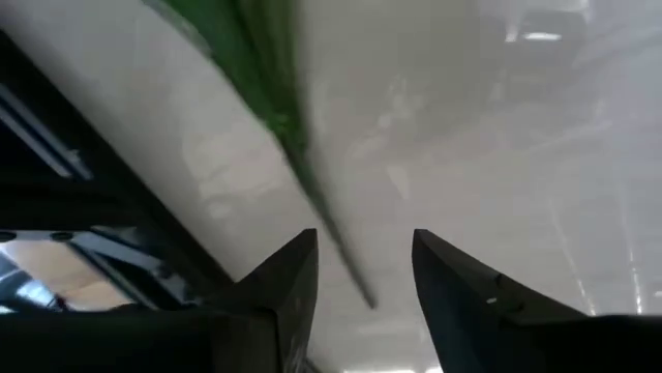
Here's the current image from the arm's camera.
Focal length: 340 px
Please estimate how far the point at (91,156) lies from the point at (334,61). I need it in m. 0.142
Would you say the point at (457,242) or the point at (334,61) is farther from the camera? point at (457,242)
Which of the point at (484,325) and the point at (637,121) is the camera farther from? point at (637,121)
What's the spatial distance between the point at (484,325) and the point at (637,121) (m)? 0.113
